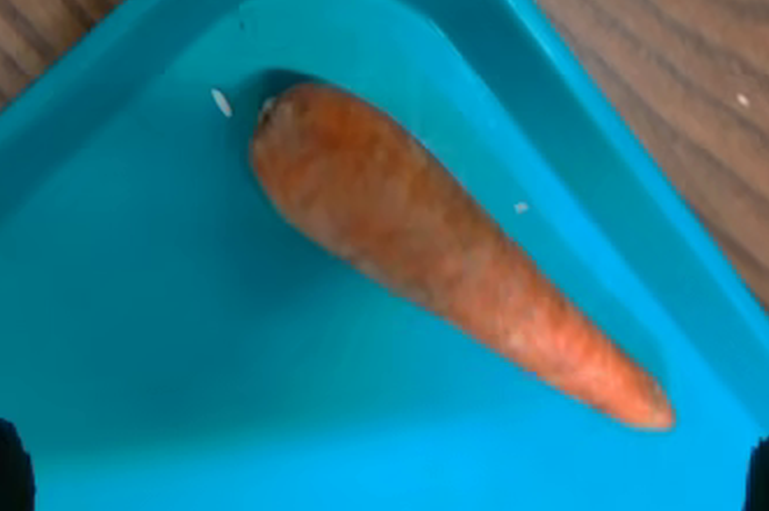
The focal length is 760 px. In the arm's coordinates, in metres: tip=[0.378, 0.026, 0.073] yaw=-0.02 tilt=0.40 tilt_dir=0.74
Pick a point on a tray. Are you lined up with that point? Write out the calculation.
Tray: pixel (303, 458)
Where the gripper would land: (282, 284)
Offset right in the image ~ 0.005 m
Offset up in the image ~ -0.044 m
Image right, in the arm's axes = (cos(yaw), sin(yaw)) = (cos(-0.02), sin(-0.02)) = (1.000, -0.020)
Image up, in the arm's axes = (-sin(yaw), cos(yaw)) = (0.020, 1.000)
Move = offset right * image right + offset up * image up = 0.005 * (1.000, -0.020) + (-0.044) * (0.020, 1.000) = (0.004, -0.044) m
Goal = tip + move = (0.378, 0.026) + (0.004, -0.044) = (0.382, -0.018) m
Distance to move = sqrt(0.004**2 + (-0.044)**2) = 0.044 m
Lined up (within 0.02 m)? 0.044 >= 0.02, so no
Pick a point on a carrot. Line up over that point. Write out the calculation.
Carrot: pixel (358, 186)
Where the gripper would land: (282, 284)
Offset right in the image ~ 0.010 m
Offset up in the image ~ 0.026 m
Image right, in the arm's axes = (cos(yaw), sin(yaw)) = (cos(-0.02), sin(-0.02)) = (1.000, -0.020)
Image up, in the arm's axes = (-sin(yaw), cos(yaw)) = (0.020, 1.000)
Move = offset right * image right + offset up * image up = 0.010 * (1.000, -0.020) + 0.026 * (0.020, 1.000) = (0.011, 0.026) m
Goal = tip + move = (0.378, 0.026) + (0.011, 0.026) = (0.389, 0.052) m
Distance to move = sqrt(0.011**2 + 0.026**2) = 0.028 m
Lined up before moving (within 0.02 m)? 0.028 >= 0.02, so no
